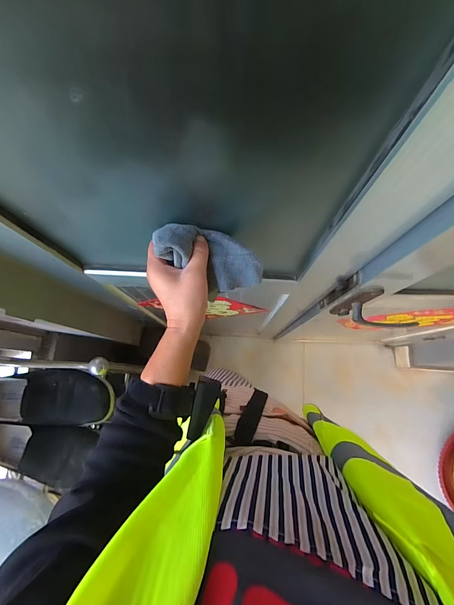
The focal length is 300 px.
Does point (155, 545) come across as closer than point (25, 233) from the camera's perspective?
Yes

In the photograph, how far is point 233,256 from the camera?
0.349 metres

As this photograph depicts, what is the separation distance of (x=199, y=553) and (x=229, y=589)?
0.074ft

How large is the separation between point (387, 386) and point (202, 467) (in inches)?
46.08

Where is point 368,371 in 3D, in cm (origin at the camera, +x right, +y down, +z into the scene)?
(56.8, 28.0, 118.8)

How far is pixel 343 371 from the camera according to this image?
1.195 meters

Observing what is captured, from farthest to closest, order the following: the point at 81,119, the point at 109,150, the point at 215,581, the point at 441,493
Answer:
1. the point at 441,493
2. the point at 109,150
3. the point at 81,119
4. the point at 215,581

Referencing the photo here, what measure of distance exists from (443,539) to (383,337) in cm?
108.8

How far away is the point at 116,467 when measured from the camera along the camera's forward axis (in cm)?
27.3

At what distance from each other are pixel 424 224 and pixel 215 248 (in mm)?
213

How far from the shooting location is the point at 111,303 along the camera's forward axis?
72.0 cm

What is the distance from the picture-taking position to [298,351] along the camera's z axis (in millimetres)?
1256

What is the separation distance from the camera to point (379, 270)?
14.31 inches

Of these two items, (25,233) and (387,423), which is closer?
(25,233)

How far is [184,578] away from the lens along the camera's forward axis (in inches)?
6.14

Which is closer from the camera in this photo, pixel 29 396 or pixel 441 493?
pixel 29 396

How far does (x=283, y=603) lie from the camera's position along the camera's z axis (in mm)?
156

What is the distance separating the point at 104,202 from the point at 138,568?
1.557 ft

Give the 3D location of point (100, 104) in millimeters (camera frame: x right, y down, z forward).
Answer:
(-192, -301, 447)

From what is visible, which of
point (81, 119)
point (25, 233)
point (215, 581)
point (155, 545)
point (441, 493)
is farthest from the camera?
point (441, 493)

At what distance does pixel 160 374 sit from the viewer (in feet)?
1.045

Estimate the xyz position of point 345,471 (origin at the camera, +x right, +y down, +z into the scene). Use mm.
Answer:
(130, 185, 323)

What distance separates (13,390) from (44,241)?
34.3 centimetres
